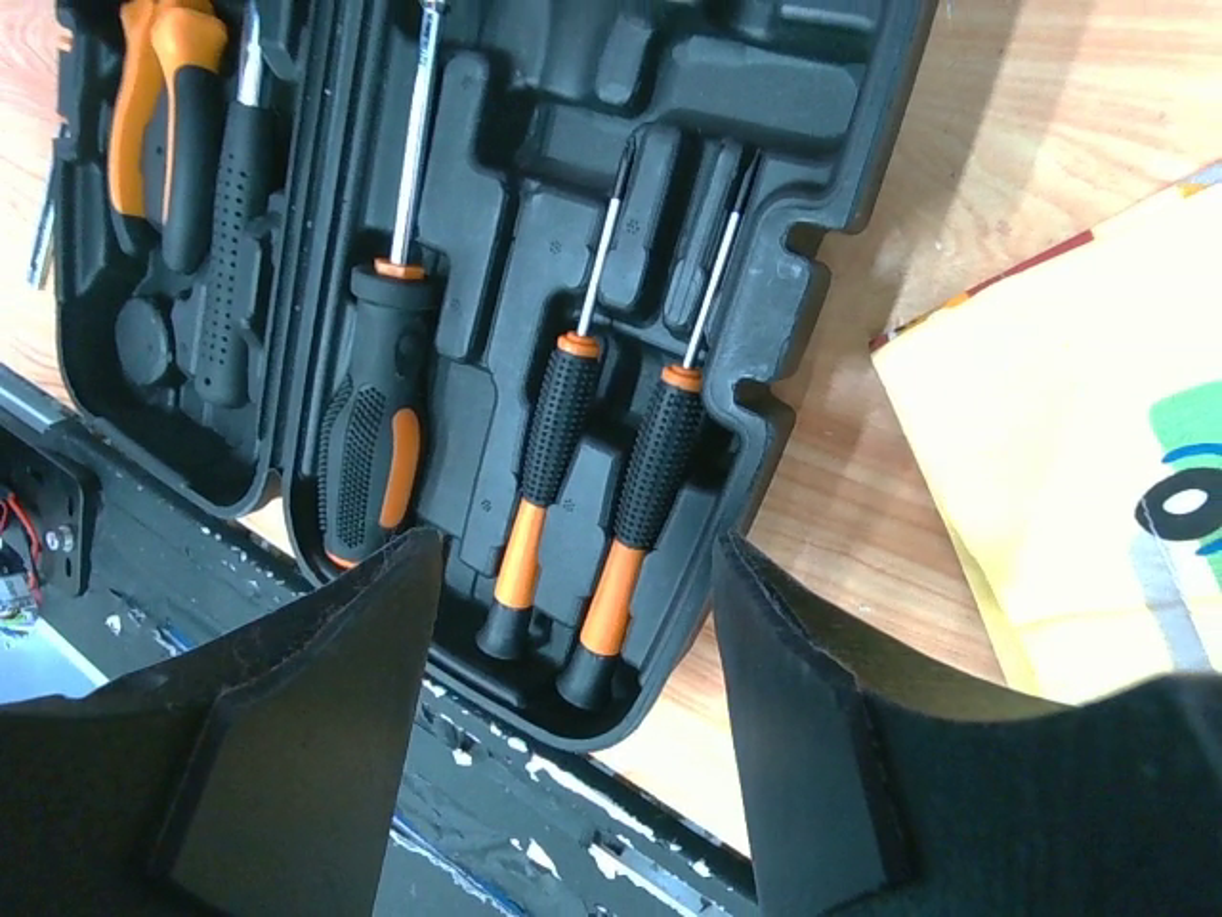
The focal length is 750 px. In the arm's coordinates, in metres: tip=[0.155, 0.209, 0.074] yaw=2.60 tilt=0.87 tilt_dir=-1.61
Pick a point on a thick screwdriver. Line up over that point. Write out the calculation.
Thick screwdriver: pixel (375, 411)
Where the gripper would land: (632, 526)
Gap right in the picture ≈ -0.077 m
Gap up in the picture ≈ 0.024 m
Picture right, in the arm's axes = (cos(yaw), sin(yaw)) = (cos(2.60), sin(2.60)) = (-0.857, 0.516)
Picture up, in the arm's axes = (-sin(yaw), cos(yaw)) = (-0.516, -0.857)
Move = gap right × picture right + gap up × picture up = -0.077 × (-0.857, 0.516) + 0.024 × (-0.516, -0.857) = (0.054, -0.060) m
Goal = tip + move = (0.155, 0.209) + (0.054, -0.060) = (0.209, 0.149) m
Length of the move = √(0.054² + (-0.060)²) = 0.081 m
Lined up before moving (within 0.02 m)? 0.081 ≥ 0.02, so no
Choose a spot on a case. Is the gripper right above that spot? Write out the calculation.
Case: pixel (548, 85)
Where the gripper would land: (632, 526)
Gap right in the picture ≈ -0.027 m
Gap up in the picture ≈ 0.103 m
Picture right, in the arm's axes = (cos(yaw), sin(yaw)) = (cos(2.60), sin(2.60)) = (-0.857, 0.516)
Picture up, in the arm's axes = (-sin(yaw), cos(yaw)) = (-0.516, -0.857)
Move = gap right × picture right + gap up × picture up = -0.027 × (-0.857, 0.516) + 0.103 × (-0.516, -0.857) = (-0.030, -0.102) m
Goal = tip + move = (0.155, 0.209) + (-0.030, -0.102) = (0.125, 0.107) m
Length of the move = √((-0.030)² + (-0.102)²) = 0.106 m
Lined up (within 0.02 m)? 0.106 ≥ 0.02, so no
